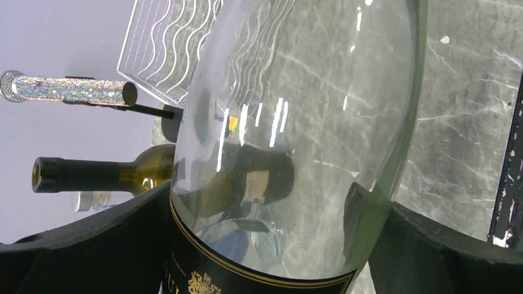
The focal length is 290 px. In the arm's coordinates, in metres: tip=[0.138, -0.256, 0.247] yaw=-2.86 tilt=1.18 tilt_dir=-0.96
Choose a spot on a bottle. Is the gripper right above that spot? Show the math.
Bottle: at (60, 175)
Where the gripper would land: (404, 199)
Gap right in the image ≈ -0.188 m
Gap up in the image ≈ 0.013 m
Image right, in the arm's axes = (cos(yaw), sin(yaw)) = (cos(-2.86), sin(-2.86)) = (-0.961, -0.278)
Image up, in the arm's axes = (-sin(yaw), cos(yaw)) = (0.278, -0.961)
Move = gap right * image right + gap up * image up = -0.188 * (-0.961, -0.278) + 0.013 * (0.278, -0.961) = (0.184, 0.040) m
Target = tip + move = (0.138, -0.256) + (0.184, 0.040) = (0.322, -0.216) m
Length of the move = sqrt(0.184^2 + 0.040^2) = 0.188 m
Lined up (within 0.02 m)? 0.188 >= 0.02, so no
